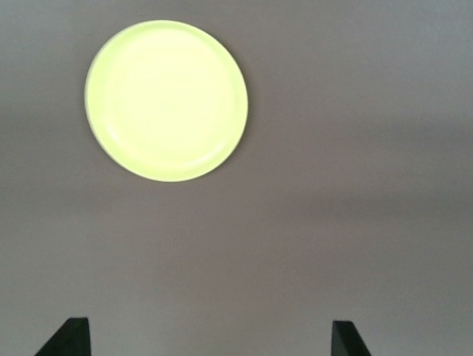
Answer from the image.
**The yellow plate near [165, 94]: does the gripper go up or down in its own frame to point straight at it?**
up

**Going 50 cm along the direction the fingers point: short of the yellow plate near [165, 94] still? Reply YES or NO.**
NO

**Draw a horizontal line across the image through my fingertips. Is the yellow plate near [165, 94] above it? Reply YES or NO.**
YES

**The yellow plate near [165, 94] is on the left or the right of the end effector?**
left

